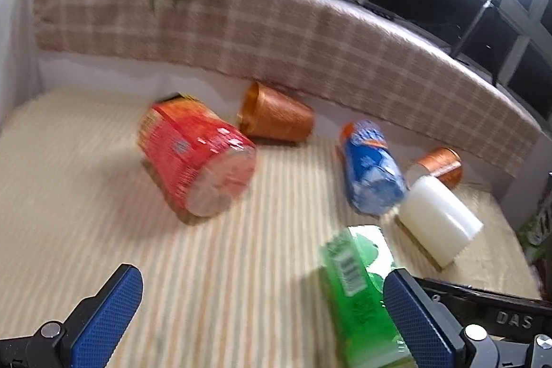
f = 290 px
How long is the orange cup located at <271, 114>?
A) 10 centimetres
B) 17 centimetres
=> A)
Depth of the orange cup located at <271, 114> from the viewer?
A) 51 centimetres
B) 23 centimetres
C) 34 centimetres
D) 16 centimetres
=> C)
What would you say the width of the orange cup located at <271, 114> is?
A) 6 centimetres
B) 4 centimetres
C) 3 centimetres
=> A)
